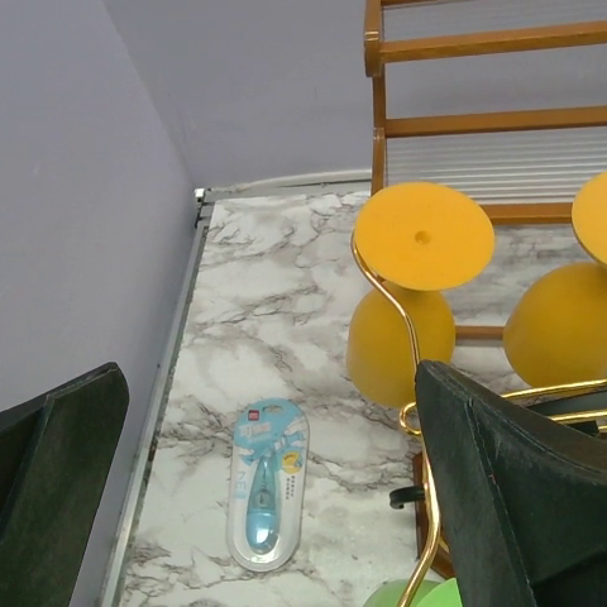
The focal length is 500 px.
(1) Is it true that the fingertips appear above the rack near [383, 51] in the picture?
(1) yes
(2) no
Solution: (2) no
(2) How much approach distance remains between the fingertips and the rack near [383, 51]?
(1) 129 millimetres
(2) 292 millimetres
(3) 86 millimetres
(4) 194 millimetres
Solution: (2) 292 millimetres
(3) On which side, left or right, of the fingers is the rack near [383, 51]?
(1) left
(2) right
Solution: (2) right
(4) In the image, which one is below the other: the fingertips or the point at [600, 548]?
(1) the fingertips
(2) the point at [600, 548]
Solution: (2) the point at [600, 548]
